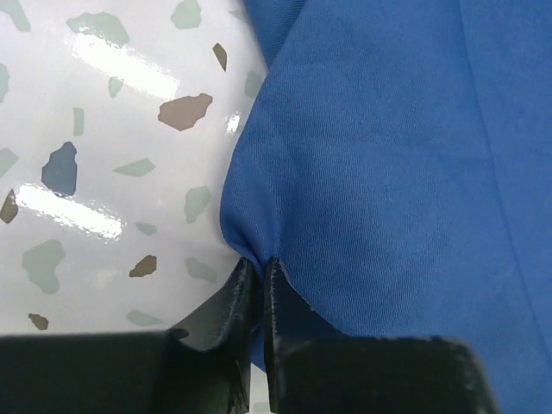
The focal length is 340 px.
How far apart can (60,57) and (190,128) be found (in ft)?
0.17

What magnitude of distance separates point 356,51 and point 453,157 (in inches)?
2.64

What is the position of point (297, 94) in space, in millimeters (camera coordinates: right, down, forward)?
(6, -48, 139)

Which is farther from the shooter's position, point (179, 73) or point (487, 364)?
point (487, 364)

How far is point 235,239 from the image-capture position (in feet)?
0.47

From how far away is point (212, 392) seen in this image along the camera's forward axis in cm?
5.3

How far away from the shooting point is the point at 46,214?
0.13 meters

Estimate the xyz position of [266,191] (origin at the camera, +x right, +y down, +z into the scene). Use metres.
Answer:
(-0.007, -0.008, 0.144)

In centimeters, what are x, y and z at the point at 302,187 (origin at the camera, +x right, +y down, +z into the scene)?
(0.9, -1.0, 14.5)

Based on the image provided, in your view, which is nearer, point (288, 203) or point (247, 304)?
point (247, 304)

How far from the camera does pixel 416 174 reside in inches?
6.05

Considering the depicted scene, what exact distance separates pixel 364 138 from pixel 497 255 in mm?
96

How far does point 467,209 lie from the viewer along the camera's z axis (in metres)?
0.16

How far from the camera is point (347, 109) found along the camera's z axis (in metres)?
0.14

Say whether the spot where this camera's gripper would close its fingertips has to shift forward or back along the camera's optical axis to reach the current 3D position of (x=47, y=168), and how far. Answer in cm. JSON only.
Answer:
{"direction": "back", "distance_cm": 2.1}

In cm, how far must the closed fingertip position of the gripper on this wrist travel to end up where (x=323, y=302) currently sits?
3.3

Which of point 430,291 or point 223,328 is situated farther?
point 430,291

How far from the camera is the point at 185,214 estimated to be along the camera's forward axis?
0.463 ft

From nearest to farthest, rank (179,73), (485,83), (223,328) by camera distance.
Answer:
(223,328) < (179,73) < (485,83)

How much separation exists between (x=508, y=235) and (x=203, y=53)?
0.17 m

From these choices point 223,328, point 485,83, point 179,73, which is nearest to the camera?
point 223,328

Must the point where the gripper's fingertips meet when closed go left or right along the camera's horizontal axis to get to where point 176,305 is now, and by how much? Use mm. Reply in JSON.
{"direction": "left", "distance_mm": 38}

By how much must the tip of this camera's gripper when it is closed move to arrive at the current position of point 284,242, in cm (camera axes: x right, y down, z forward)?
(0.9, -1.0, 0.1)

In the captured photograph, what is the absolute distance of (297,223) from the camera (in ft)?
0.48

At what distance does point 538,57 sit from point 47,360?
0.714 ft

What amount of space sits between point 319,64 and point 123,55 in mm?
77

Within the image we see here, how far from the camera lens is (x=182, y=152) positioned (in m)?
0.14
